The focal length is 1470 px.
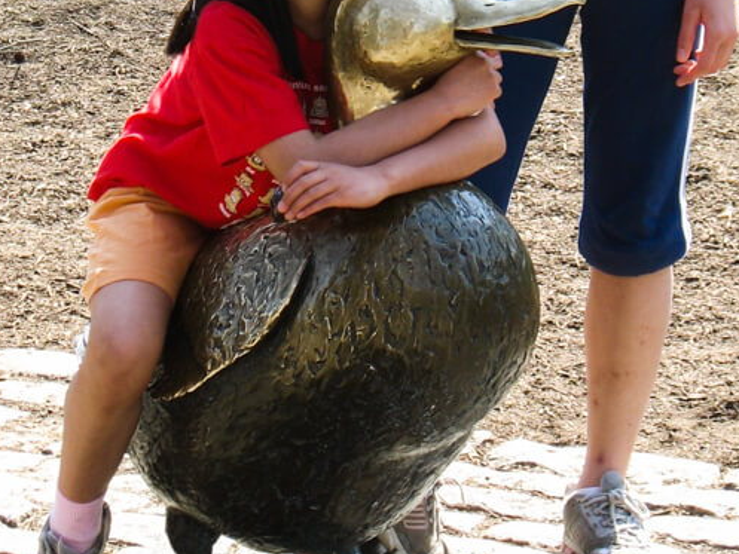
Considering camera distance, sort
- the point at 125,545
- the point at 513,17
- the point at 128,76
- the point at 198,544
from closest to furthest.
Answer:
the point at 513,17
the point at 198,544
the point at 125,545
the point at 128,76

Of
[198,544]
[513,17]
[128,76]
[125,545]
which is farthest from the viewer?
[128,76]

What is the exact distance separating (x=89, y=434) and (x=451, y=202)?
2.46 ft

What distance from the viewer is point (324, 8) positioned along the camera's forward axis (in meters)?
2.55

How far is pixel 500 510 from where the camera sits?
11.4 ft

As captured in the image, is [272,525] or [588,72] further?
[588,72]

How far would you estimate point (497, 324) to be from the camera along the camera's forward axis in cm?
242

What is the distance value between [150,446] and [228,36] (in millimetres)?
742

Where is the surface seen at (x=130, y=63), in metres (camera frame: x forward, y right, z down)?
(6.69, -1.09, -0.97)

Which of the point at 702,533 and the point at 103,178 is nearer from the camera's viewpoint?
the point at 103,178

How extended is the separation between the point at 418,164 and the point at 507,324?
1.00 feet

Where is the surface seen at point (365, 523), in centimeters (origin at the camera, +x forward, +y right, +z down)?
(257, -1, 43)

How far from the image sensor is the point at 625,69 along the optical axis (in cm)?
299

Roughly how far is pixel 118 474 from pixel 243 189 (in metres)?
1.33

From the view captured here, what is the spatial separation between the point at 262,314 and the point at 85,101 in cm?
416

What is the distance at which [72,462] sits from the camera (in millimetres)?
2625

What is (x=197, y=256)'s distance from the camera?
2.60m

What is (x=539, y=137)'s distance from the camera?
608cm

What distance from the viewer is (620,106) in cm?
302

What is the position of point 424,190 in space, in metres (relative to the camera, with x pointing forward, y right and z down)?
(2.43, 0.09, -0.14)

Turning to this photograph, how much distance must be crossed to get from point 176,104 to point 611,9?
94 cm

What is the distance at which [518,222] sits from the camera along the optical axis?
532 cm

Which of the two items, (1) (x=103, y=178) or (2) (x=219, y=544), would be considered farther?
(2) (x=219, y=544)
